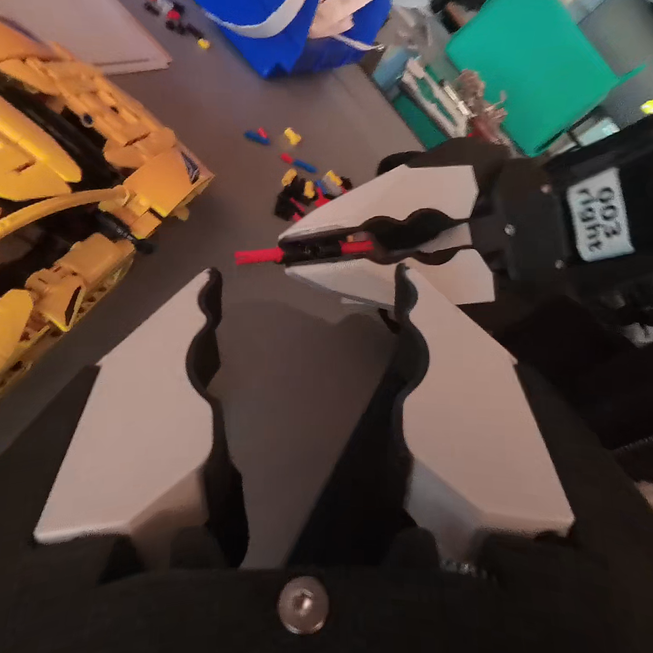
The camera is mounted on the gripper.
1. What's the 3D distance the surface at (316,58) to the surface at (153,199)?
Approx. 330 mm
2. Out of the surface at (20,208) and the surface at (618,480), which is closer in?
The surface at (618,480)
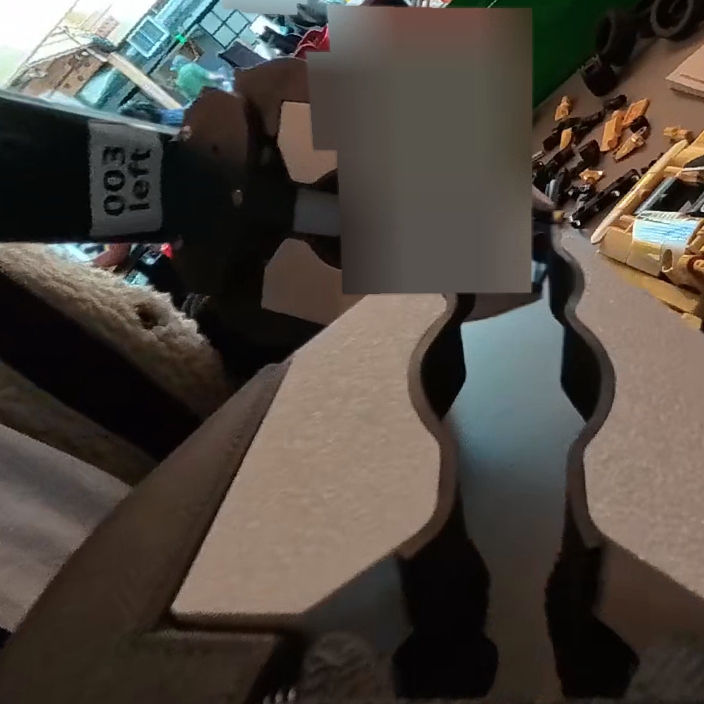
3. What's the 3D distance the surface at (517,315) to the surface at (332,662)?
Approx. 368 mm
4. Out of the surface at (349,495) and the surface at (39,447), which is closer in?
The surface at (349,495)
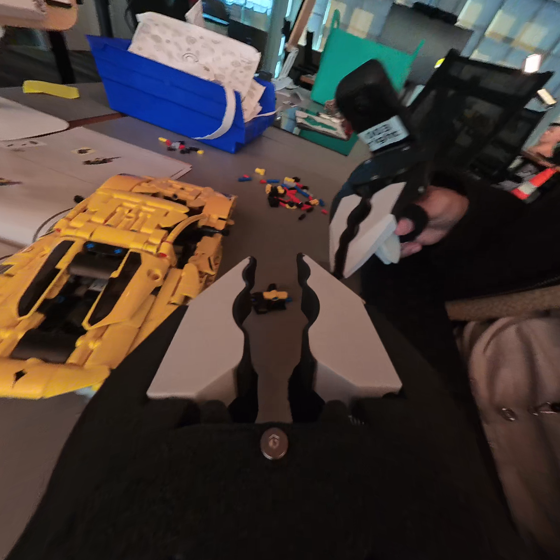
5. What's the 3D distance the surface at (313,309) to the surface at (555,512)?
Approx. 225 mm
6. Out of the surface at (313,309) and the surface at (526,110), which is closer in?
The surface at (313,309)
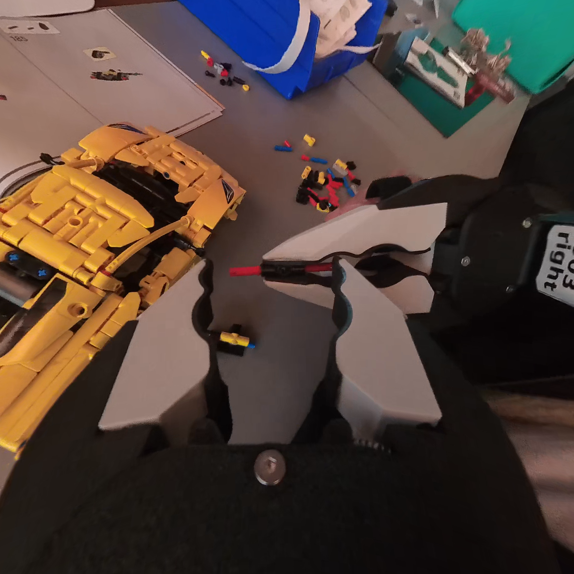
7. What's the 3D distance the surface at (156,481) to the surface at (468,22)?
Approx. 1398 mm
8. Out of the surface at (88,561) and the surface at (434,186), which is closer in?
The surface at (88,561)
